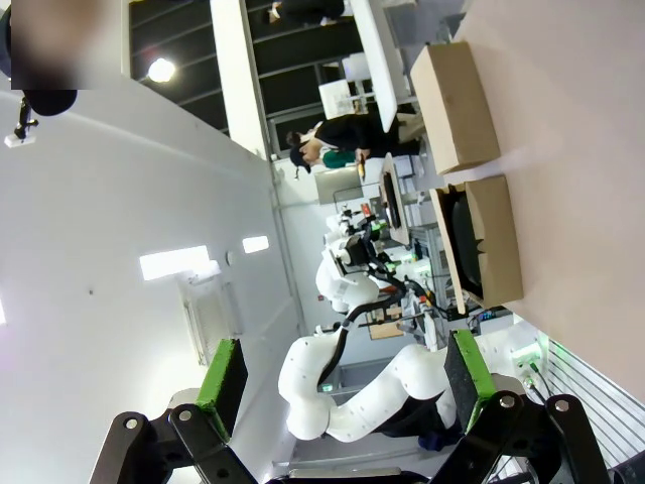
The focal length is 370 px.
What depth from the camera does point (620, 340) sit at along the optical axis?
1.074 feet

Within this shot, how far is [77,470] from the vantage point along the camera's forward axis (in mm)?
1277

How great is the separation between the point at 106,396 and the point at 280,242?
447.6 cm

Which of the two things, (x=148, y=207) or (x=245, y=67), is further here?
(x=245, y=67)

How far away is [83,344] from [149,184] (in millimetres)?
1373

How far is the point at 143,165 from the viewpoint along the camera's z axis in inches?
98.18

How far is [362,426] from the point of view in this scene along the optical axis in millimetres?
894

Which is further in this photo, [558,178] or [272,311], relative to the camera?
[272,311]

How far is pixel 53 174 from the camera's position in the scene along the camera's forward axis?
61.76 inches

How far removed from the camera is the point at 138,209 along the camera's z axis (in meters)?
2.366

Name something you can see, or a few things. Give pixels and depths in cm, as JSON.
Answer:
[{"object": "box", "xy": [489, 253], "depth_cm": 63.3}]

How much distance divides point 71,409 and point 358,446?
3373 millimetres

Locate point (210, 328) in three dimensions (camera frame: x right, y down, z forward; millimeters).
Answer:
(-981, 688, 3059)

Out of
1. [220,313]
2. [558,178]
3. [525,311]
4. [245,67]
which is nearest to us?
[558,178]

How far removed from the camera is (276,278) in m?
5.402

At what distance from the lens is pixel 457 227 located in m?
0.729

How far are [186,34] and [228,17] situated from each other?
0.767m

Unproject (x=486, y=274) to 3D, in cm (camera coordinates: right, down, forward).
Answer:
(30.4, 4.7, 63.7)
